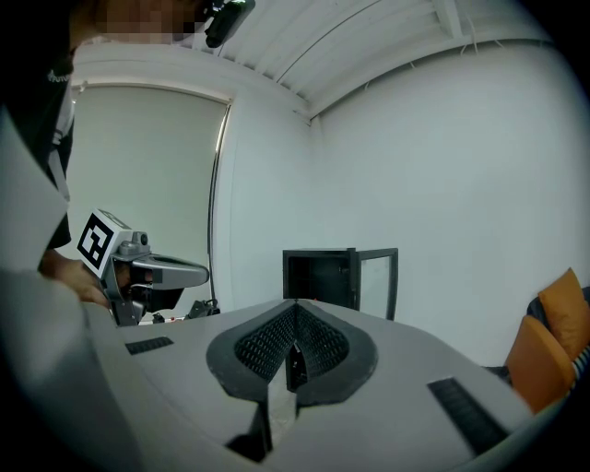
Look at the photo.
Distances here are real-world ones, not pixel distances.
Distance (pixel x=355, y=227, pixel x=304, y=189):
0.631 metres.
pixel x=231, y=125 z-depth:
0.985 metres.
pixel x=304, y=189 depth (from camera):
1.393 metres.
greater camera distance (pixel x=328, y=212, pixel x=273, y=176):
Pixel x=328, y=212.
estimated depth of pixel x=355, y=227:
1.172 metres.
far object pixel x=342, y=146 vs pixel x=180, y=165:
Pixel x=342, y=146.
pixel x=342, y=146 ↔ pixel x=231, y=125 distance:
1.077 metres.
